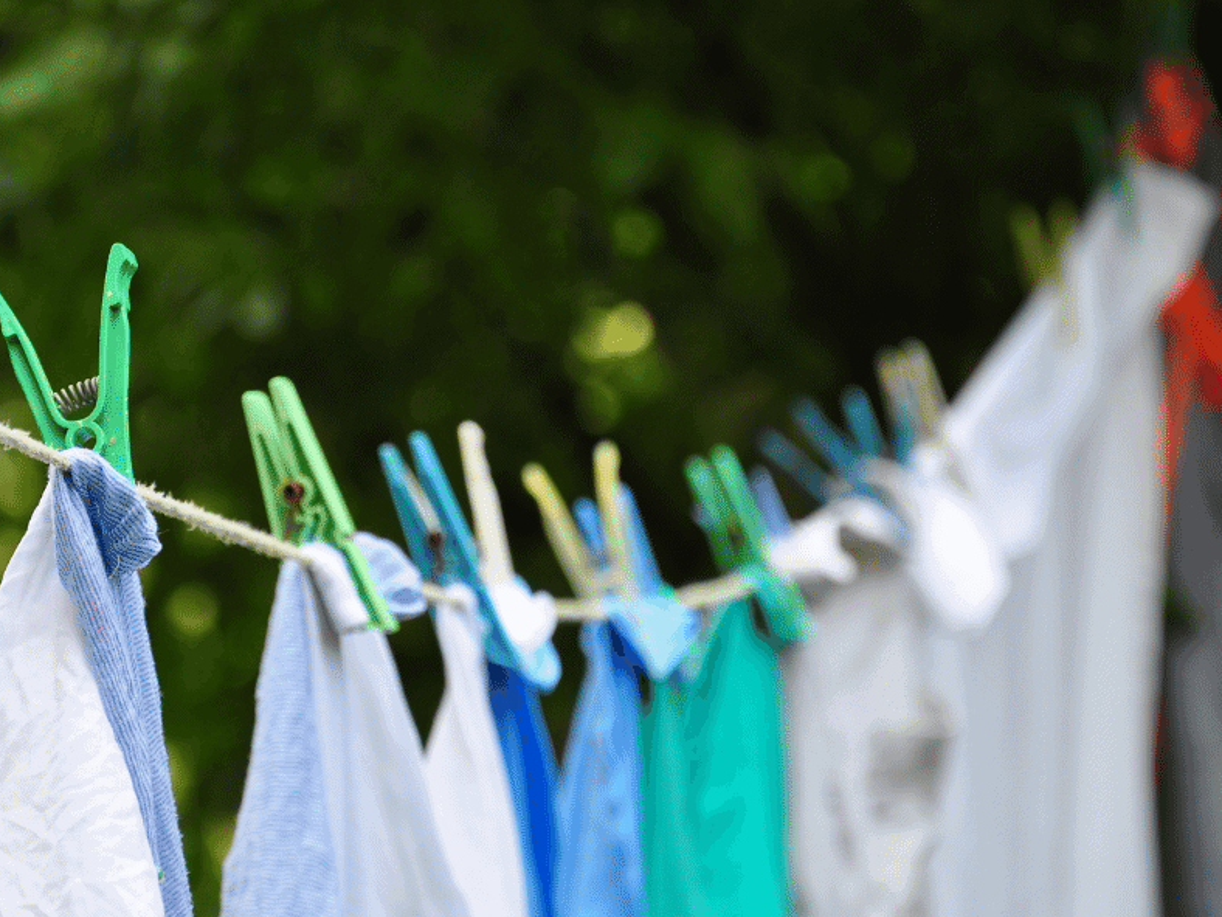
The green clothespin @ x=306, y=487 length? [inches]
2.8 inches.

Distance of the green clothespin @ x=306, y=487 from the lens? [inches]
24.5 inches.

